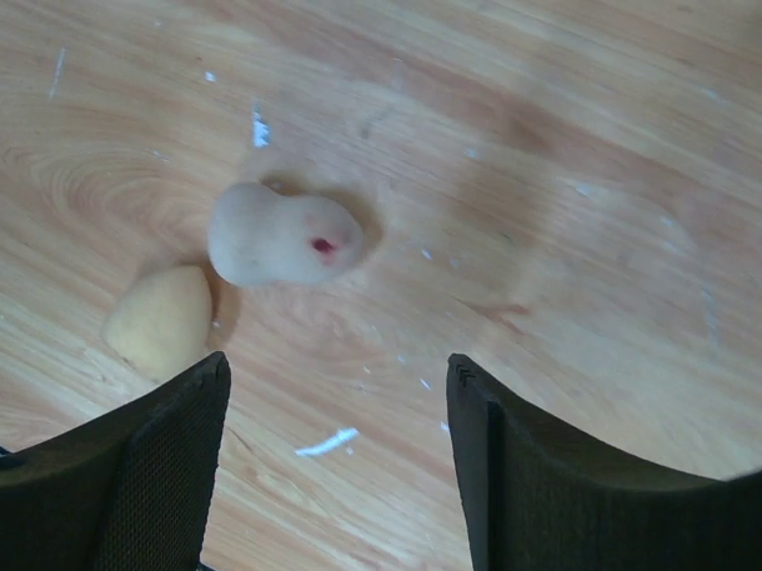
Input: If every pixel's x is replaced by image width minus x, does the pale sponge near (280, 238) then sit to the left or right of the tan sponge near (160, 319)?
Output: left
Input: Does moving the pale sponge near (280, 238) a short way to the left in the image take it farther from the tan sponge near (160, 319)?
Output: no
